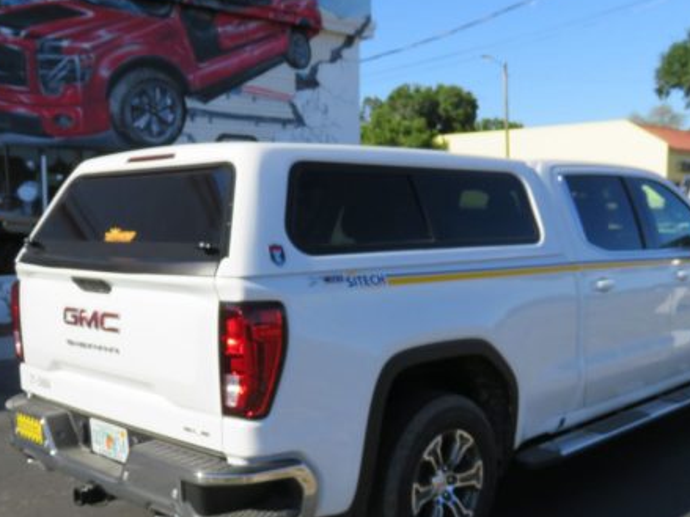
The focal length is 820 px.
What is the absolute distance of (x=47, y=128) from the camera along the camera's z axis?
11596 mm

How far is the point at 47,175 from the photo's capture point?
11.7 meters

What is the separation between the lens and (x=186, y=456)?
10.5 feet

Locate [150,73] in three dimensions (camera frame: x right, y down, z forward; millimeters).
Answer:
(-2888, -2748, 12478)

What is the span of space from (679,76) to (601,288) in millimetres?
47025

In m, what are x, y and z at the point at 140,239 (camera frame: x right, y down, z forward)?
(-0.89, -0.08, 3.63)

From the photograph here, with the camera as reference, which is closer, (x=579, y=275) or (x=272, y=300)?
(x=272, y=300)

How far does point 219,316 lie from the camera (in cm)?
303

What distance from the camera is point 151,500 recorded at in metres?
3.24

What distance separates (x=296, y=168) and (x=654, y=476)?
10.3 feet

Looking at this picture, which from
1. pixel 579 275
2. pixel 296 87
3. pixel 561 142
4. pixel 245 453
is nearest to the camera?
pixel 245 453

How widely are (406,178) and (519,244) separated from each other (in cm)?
74

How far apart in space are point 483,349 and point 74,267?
189cm

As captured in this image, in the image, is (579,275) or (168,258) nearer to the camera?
(168,258)

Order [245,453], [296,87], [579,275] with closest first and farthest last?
[245,453]
[579,275]
[296,87]

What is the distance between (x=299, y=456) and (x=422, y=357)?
72cm

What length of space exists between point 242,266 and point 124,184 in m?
1.18

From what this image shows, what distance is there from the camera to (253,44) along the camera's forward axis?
13599 mm

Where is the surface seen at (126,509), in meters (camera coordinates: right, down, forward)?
(-1.23, 1.42, 4.64)

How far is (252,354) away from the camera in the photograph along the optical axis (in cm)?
299

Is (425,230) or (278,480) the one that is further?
(425,230)

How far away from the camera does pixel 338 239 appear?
11.2ft

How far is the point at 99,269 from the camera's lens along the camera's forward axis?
3565 millimetres
